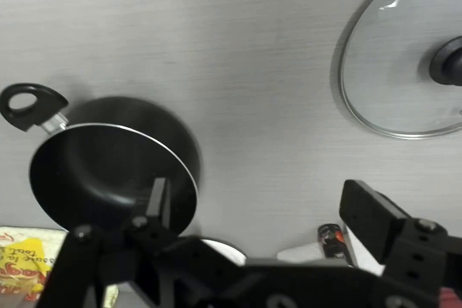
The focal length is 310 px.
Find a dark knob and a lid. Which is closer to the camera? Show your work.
Dark knob: pixel (450, 60), depth ≈ 35.2 cm
Lid: pixel (402, 71), depth ≈ 41.1 cm
Compare the depths: 35.2 < 41.1
Closer to the camera: dark knob
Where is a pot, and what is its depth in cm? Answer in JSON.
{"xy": [119, 144], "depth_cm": 51.9}
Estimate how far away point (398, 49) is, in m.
0.396
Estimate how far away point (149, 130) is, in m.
0.398
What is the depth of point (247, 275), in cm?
8.6
